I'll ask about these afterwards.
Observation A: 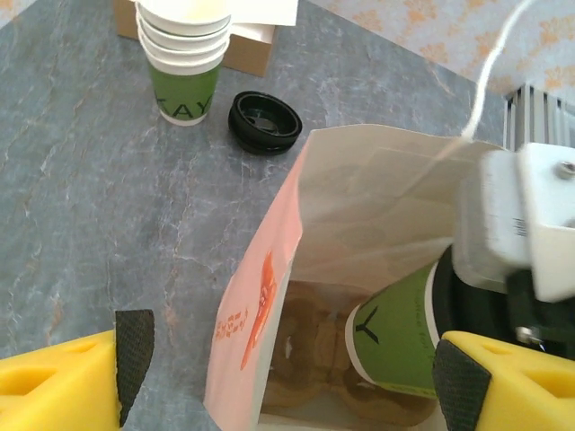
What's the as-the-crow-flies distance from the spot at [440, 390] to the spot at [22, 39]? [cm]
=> 56
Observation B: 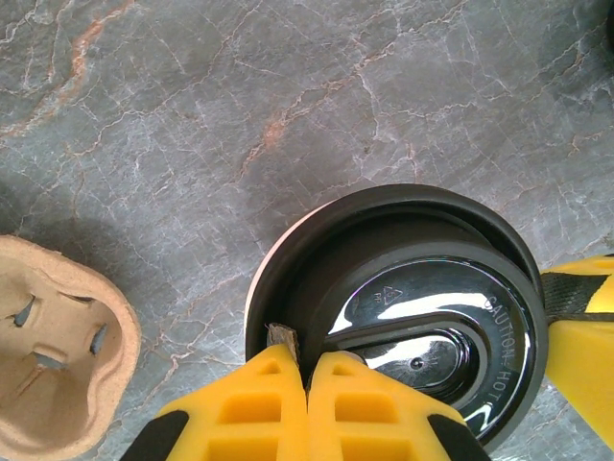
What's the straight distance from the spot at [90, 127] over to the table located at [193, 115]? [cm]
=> 6
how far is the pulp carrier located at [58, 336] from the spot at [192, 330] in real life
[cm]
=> 8
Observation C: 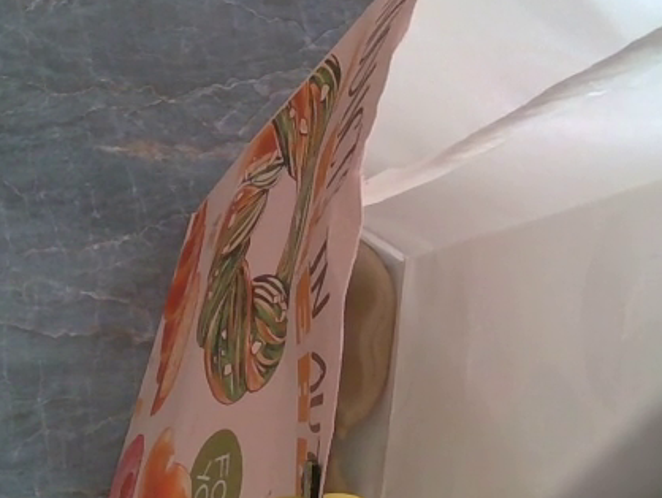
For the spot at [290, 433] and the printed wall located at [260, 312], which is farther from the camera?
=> printed wall located at [260, 312]
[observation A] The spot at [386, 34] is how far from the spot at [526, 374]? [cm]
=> 73
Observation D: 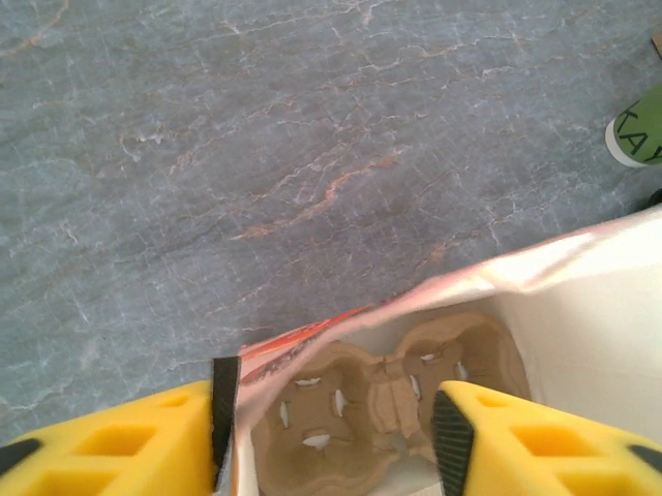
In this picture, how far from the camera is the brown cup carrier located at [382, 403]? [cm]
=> 31
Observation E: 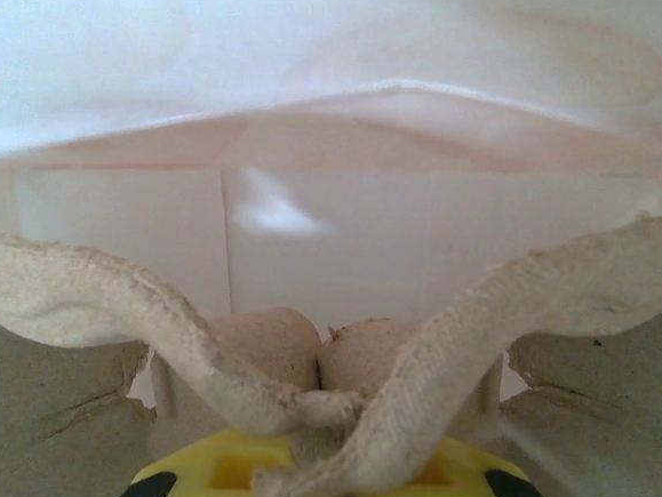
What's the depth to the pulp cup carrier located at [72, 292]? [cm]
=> 6
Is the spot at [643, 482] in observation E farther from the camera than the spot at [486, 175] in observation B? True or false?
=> False.
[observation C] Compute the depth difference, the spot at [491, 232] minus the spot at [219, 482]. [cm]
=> 16
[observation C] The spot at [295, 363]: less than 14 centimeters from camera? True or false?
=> True.
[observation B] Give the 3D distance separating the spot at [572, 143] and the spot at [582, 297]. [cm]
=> 15
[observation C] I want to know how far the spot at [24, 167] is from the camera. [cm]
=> 31
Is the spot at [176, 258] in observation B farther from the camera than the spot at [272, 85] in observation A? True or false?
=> False.
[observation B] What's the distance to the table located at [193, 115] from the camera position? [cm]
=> 22
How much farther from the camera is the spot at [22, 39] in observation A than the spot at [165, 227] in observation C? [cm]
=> 9
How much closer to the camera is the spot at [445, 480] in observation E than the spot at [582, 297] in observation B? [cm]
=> 7
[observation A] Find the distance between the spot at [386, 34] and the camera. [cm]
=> 67
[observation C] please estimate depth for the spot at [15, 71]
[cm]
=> 32
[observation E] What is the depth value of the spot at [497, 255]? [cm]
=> 16
